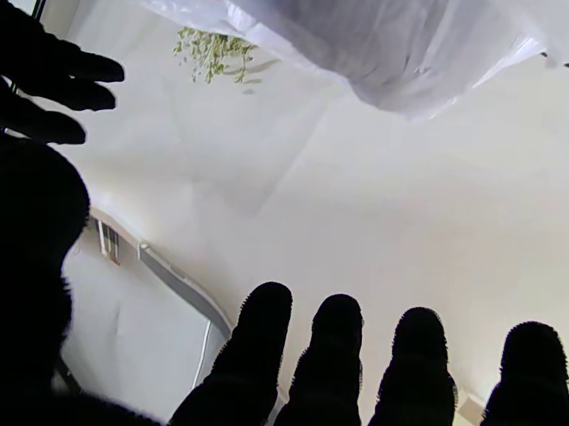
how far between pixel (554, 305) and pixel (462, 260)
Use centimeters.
Approximately 10.3 centimeters
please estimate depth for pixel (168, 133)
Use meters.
Approximately 0.633 meters
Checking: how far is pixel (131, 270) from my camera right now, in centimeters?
Approximately 71.4 centimeters
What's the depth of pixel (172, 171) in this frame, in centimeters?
Approximately 62.8 centimeters
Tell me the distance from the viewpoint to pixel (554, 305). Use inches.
Approximately 18.1 inches
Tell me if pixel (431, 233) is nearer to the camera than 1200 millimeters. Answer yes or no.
Yes
